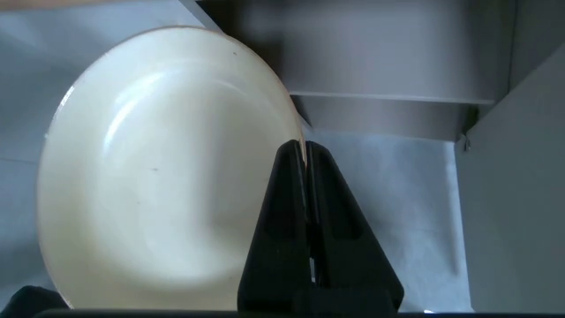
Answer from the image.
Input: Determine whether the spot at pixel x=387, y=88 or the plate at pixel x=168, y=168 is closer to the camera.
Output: The plate
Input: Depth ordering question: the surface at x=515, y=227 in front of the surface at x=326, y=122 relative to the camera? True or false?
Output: True
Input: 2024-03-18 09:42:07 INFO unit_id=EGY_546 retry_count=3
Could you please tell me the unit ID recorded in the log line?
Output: EGY_546
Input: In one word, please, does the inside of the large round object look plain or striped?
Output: Plain
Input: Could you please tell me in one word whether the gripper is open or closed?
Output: Closed
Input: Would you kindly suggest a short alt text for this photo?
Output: Black gripper beside a cream-coloured dish
